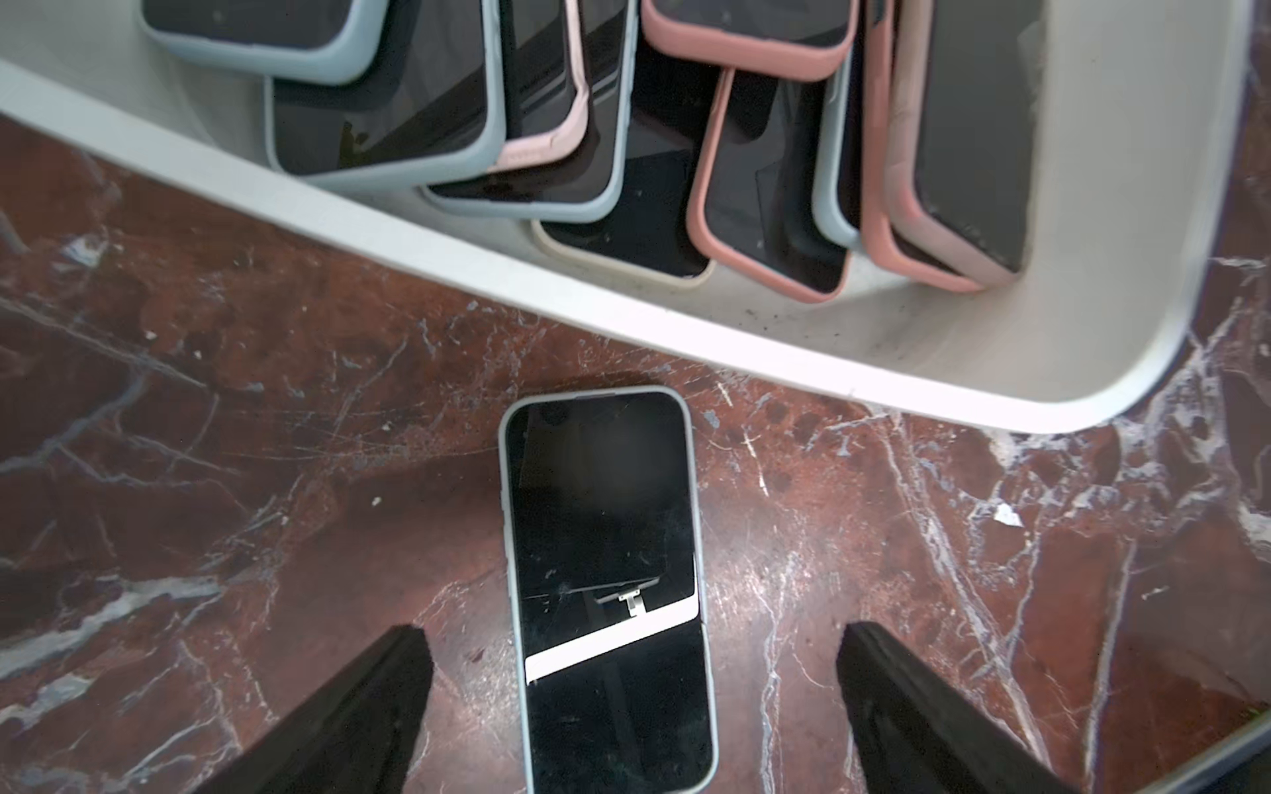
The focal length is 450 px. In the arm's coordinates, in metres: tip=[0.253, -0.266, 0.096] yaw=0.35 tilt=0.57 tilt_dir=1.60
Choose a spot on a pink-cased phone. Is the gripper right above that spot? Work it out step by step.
Pink-cased phone: pixel (695, 42)
Going straight down, the gripper lands at: (593, 551)
Gap right in the image ≈ 0.032 m
Gap up in the image ≈ 0.169 m
Image right, in the arm's axes = (cos(yaw), sin(yaw)) = (cos(0.35), sin(0.35)) = (0.939, 0.343)
Image up, in the arm's axes = (-sin(yaw), cos(yaw)) = (-0.343, 0.939)
Move = gap right × image right + gap up × image up = 0.032 × (0.939, 0.343) + 0.169 × (-0.343, 0.939) = (-0.028, 0.170) m
Target = tip + move = (0.253, -0.266) + (-0.028, 0.170) = (0.225, -0.096) m
Length of the move = √((-0.028)² + 0.170²) = 0.172 m
Lined up (within 0.02 m)? 0.172 ≥ 0.02, so no
